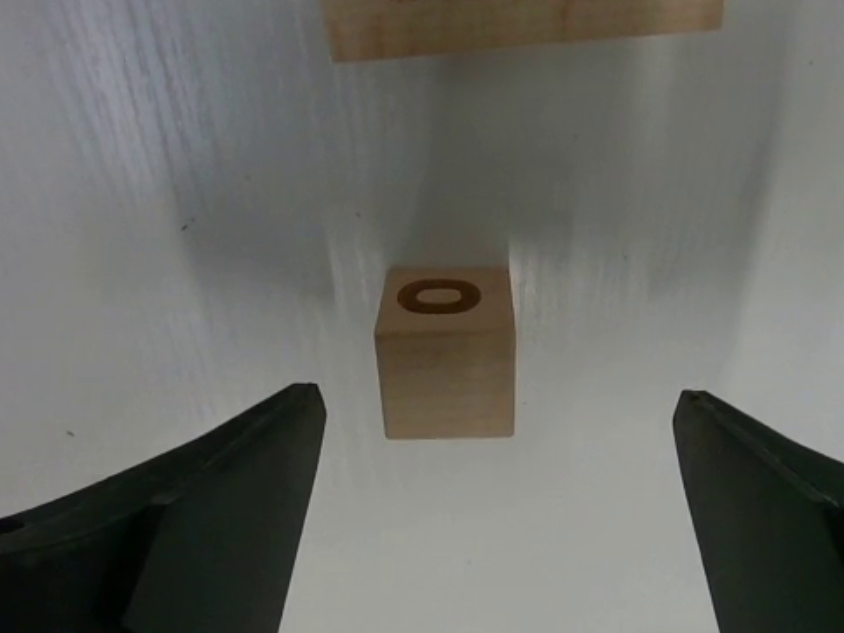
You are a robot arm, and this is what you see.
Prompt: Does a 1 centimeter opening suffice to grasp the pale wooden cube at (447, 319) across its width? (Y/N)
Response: N

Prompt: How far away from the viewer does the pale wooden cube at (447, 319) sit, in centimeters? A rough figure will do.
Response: approx. 15 centimeters

